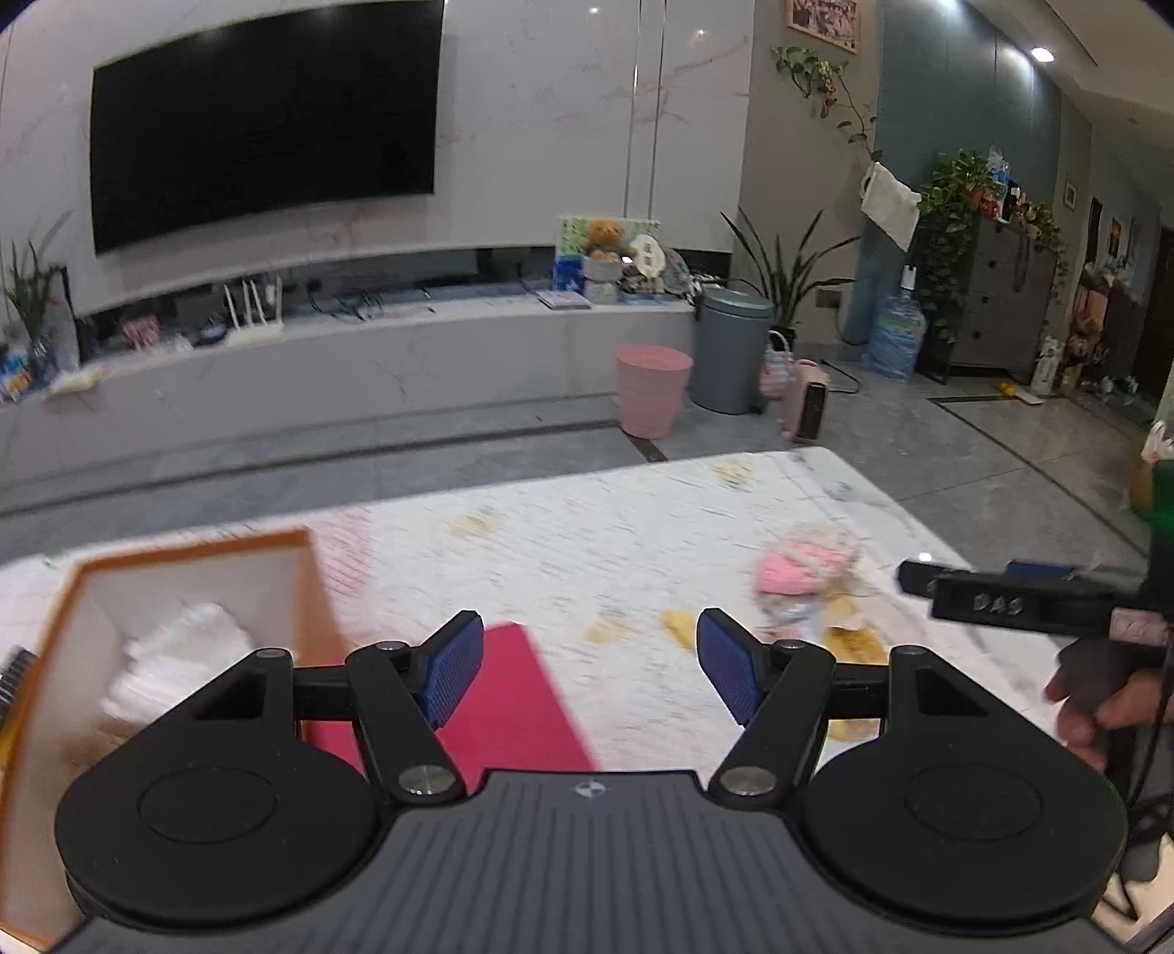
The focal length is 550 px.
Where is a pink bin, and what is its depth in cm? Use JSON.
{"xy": [654, 376], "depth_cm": 144.8}
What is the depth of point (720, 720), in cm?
35.9
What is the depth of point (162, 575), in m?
0.305
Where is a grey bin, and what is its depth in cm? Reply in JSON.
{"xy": [731, 329], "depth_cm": 162.3}
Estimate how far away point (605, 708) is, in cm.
36.7
